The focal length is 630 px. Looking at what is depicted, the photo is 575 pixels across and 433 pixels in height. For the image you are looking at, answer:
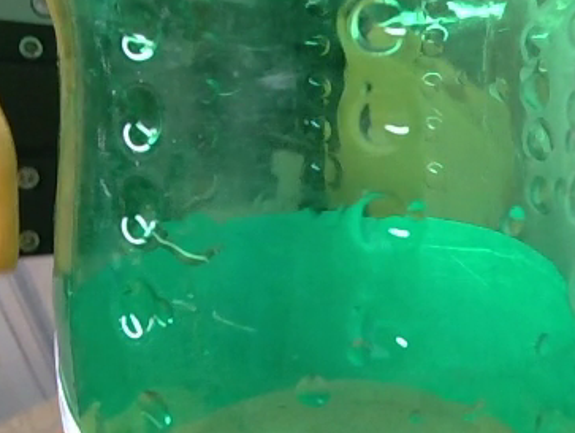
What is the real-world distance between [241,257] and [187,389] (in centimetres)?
1.3

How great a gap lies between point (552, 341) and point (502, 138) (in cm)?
2.0

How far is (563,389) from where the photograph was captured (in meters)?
0.06

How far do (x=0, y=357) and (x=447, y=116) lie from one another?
869 mm

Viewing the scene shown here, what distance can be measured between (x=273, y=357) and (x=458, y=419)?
0.02 meters

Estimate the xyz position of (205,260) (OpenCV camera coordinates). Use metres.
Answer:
(-0.007, 0.004, 0.057)

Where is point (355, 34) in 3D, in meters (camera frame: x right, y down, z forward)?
(0.006, -0.016, 0.055)

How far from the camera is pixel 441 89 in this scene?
2.16 inches

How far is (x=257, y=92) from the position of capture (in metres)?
0.06

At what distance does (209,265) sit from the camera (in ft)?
0.19

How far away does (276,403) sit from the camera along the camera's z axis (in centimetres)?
5.5

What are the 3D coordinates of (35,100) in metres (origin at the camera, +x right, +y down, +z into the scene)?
(-0.057, -0.026, 0.147)

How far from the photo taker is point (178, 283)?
58 millimetres

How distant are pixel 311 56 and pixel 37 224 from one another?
0.11 metres

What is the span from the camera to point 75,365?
2.47 inches

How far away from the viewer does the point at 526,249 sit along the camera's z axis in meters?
0.06

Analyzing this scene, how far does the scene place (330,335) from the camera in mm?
55
